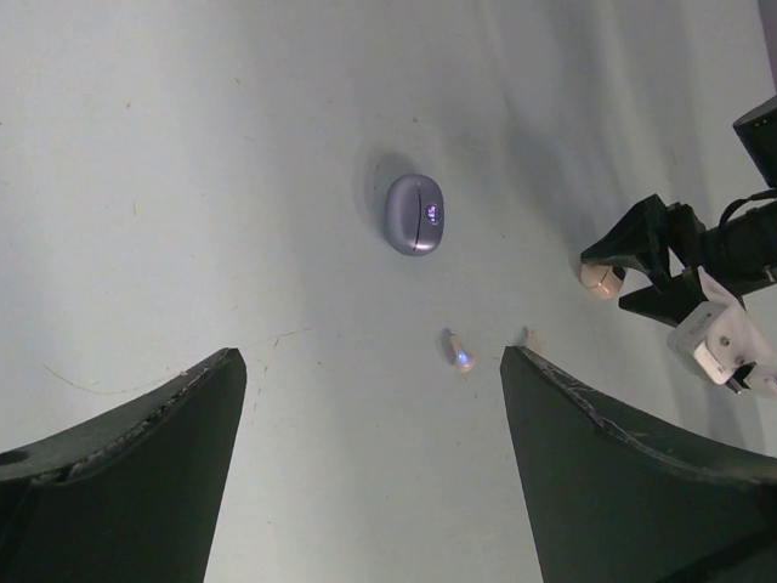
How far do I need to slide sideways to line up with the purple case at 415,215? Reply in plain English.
Centering the tool tip on the purple case calls for a sideways translation of 3.1 cm right.
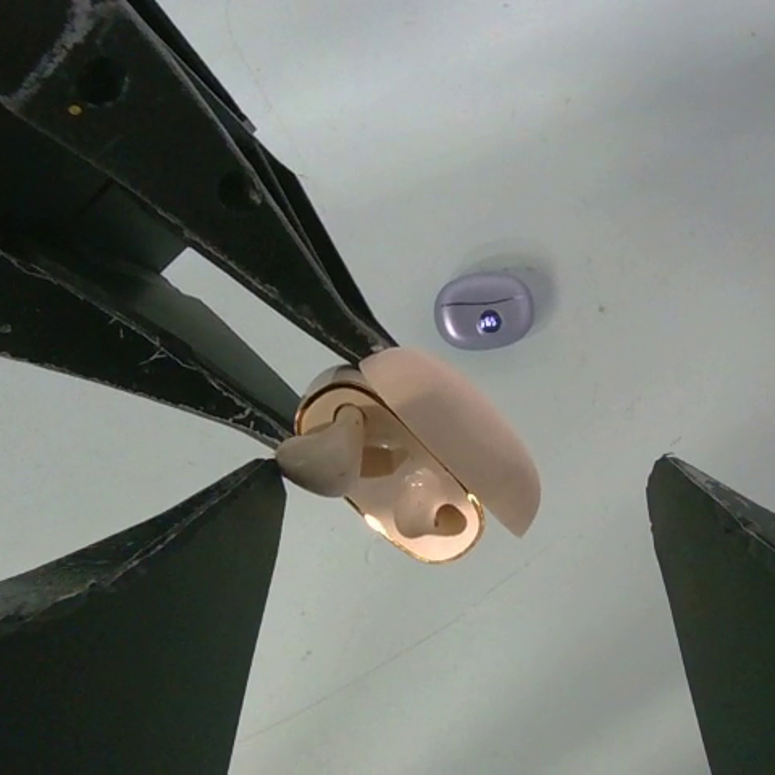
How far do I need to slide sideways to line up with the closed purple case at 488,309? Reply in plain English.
Centering the tool tip on the closed purple case at 488,309 calls for a sideways translation of 1.2 cm right.
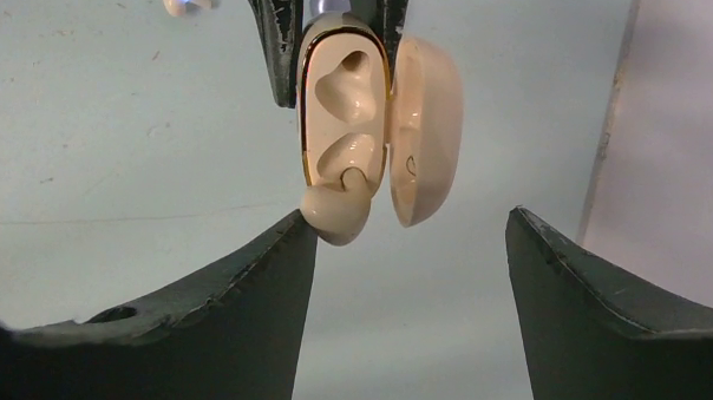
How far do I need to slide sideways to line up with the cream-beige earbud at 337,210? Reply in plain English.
Centering the tool tip on the cream-beige earbud at 337,210 calls for a sideways translation of 1.9 cm left.
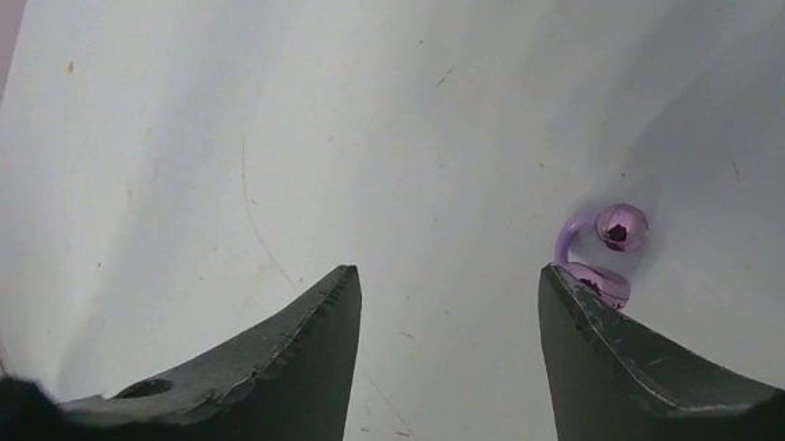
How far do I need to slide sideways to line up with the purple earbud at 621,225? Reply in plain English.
Centering the tool tip on the purple earbud at 621,225 calls for a sideways translation of 4.5 cm right.
